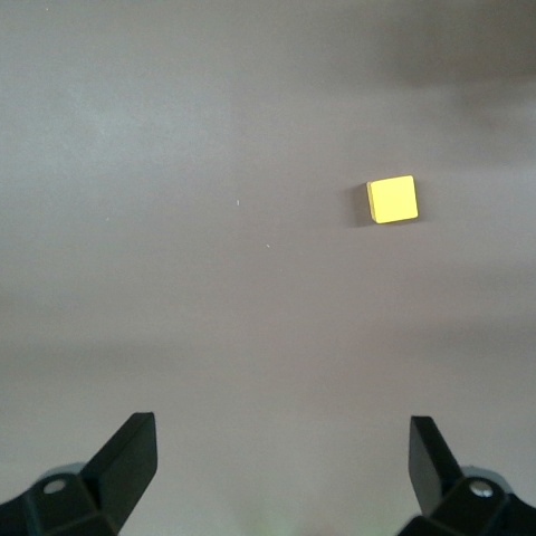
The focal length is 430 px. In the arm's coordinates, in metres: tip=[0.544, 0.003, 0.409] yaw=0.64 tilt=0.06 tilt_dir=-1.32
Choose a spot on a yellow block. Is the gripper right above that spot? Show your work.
Yellow block: pixel (393, 198)
Spot straight below the gripper: (311, 260)
Gap right in the image ~ 0.098 m
Gap up in the image ~ 0.081 m
Image right, in the arm's axes = (cos(yaw), sin(yaw)) = (cos(0.64), sin(0.64)) = (0.802, 0.597)
Image up, in the arm's axes = (-sin(yaw), cos(yaw)) = (-0.597, 0.802)
Move = gap right * image right + gap up * image up = 0.098 * (0.802, 0.597) + 0.081 * (-0.597, 0.802) = (0.030, 0.123) m
New position = tip + move = (0.544, 0.003) + (0.030, 0.123) = (0.574, 0.126) m
Distance to move = sqrt(0.030**2 + 0.123**2) = 0.127 m
Lined up (within 0.02 m)? 0.127 >= 0.02, so no
